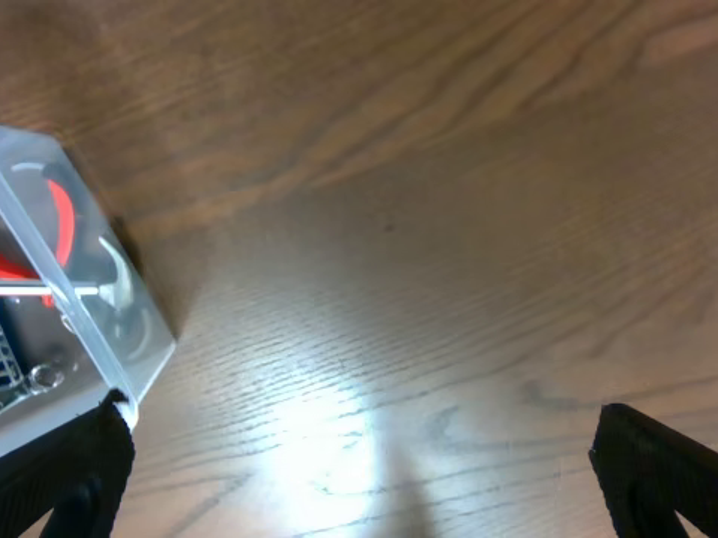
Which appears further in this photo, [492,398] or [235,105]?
[492,398]

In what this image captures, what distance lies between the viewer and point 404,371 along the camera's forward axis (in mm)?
345

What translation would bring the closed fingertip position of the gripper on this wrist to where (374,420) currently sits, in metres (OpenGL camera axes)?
(0.012, -0.076, -0.258)

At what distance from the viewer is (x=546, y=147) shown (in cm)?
31.2

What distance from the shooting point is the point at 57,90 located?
0.30m

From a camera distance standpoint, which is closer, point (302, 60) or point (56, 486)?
point (56, 486)

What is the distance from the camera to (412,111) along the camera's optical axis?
306 millimetres

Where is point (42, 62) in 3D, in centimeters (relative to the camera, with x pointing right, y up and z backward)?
(-19.6, 12.9, -29.8)

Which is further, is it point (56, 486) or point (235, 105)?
point (235, 105)

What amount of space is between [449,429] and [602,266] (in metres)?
0.16

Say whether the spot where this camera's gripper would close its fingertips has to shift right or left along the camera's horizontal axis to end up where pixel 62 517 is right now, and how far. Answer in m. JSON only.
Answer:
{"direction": "left", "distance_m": 0.050}

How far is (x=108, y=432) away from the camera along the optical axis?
0.09 m

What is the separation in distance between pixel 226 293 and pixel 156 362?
0.06 m

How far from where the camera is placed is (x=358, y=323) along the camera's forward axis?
33.6 cm

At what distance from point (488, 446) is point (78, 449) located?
33.0cm

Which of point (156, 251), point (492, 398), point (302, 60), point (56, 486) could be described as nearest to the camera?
point (56, 486)

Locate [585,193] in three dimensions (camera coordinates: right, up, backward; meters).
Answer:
(0.149, 0.050, -0.318)

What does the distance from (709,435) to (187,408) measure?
38.5 cm

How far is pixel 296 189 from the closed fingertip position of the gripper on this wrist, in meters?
0.24

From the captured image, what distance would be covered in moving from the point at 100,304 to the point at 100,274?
25 millimetres

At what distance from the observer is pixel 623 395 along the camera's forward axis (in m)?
0.35

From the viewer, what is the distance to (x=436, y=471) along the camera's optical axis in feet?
1.19

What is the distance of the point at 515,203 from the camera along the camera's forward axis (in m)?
0.32

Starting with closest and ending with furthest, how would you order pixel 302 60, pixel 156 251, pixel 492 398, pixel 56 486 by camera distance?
pixel 56 486
pixel 302 60
pixel 156 251
pixel 492 398

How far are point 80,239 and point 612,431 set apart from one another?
0.30m

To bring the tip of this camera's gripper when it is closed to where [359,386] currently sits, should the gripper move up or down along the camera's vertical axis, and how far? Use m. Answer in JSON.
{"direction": "down", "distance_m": 0.049}

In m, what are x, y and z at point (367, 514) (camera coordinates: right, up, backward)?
(0.006, -0.188, -0.370)
